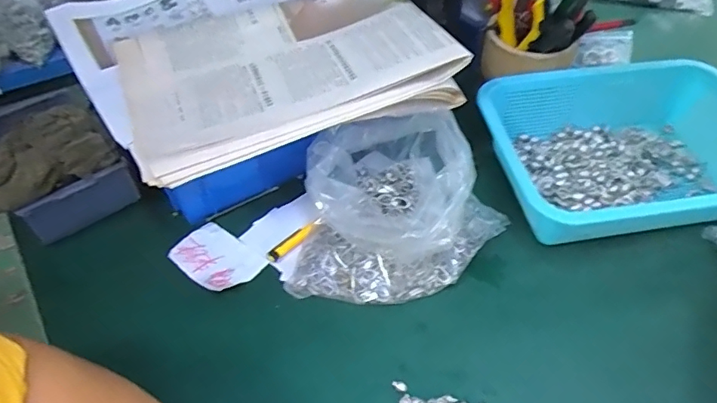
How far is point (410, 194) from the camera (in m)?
0.398
